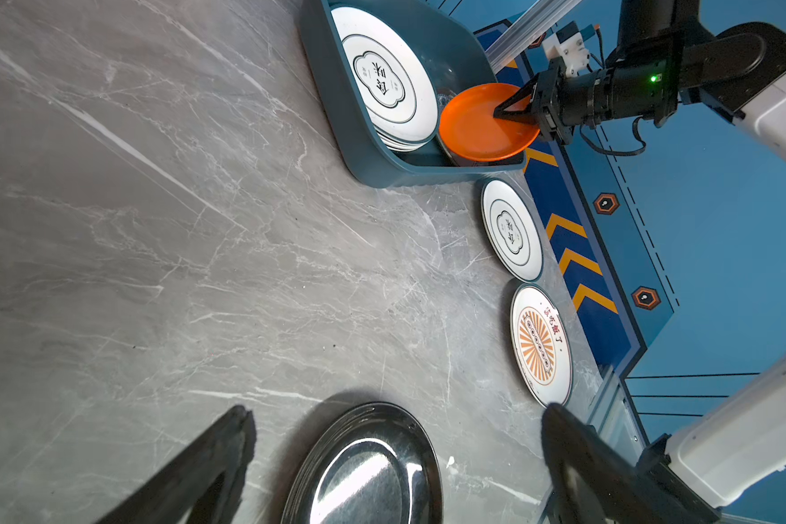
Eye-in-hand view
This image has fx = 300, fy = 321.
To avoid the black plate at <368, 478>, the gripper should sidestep right.
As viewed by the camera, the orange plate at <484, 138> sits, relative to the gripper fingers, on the right.
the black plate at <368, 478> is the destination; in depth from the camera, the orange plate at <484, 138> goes closer
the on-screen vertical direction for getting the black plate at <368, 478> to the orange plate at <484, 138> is up
